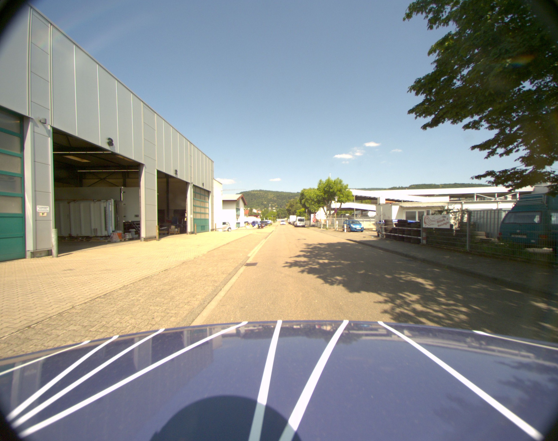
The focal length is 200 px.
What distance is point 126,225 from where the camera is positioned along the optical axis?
48.4 ft

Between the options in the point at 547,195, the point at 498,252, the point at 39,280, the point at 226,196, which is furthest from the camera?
the point at 226,196

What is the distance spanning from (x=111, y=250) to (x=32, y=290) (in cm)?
591

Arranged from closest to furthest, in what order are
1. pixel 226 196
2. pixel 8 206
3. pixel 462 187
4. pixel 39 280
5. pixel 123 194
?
pixel 39 280 → pixel 8 206 → pixel 123 194 → pixel 226 196 → pixel 462 187

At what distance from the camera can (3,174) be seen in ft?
20.0

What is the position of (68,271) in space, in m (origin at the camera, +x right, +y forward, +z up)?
(-6.34, 5.88, -1.46)

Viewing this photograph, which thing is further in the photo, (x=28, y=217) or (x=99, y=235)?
(x=99, y=235)

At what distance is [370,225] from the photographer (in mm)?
35475

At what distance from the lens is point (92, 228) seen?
1224 centimetres

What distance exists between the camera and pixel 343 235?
62.2 feet

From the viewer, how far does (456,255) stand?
783 cm

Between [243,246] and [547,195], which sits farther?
[243,246]

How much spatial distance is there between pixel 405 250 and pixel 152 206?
48.8 feet

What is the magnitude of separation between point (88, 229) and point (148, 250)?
591 cm

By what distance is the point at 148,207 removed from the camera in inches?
483

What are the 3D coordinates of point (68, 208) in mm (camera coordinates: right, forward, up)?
(-13195, 12198, 907)

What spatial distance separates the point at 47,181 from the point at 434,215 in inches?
635

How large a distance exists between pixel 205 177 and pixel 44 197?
48.8ft

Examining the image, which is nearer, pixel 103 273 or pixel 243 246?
pixel 103 273

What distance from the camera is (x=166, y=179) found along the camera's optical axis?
24.1 metres

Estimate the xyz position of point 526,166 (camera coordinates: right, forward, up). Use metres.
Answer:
(7.41, 5.89, 1.68)

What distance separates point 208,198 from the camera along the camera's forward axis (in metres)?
22.9

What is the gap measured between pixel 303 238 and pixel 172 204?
17.4m
